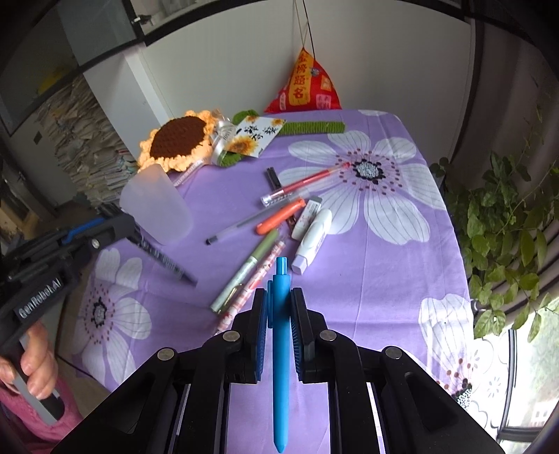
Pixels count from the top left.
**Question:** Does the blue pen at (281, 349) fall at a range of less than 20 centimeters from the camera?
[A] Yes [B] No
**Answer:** [A]

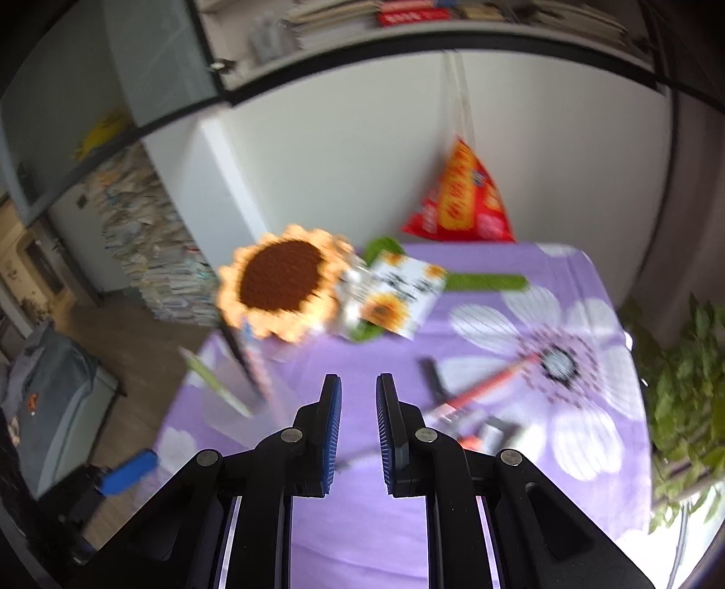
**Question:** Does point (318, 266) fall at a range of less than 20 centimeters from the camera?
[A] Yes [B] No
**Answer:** [B]

